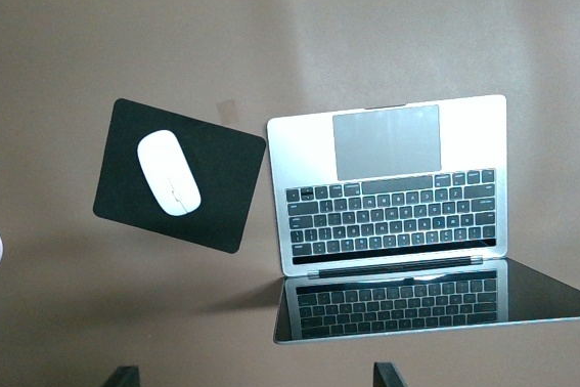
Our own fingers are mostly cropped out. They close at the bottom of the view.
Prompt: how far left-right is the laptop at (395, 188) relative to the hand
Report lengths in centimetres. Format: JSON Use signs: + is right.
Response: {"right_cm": 15.6}

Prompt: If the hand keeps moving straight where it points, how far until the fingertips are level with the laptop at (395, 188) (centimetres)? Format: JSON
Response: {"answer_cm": 36.1}

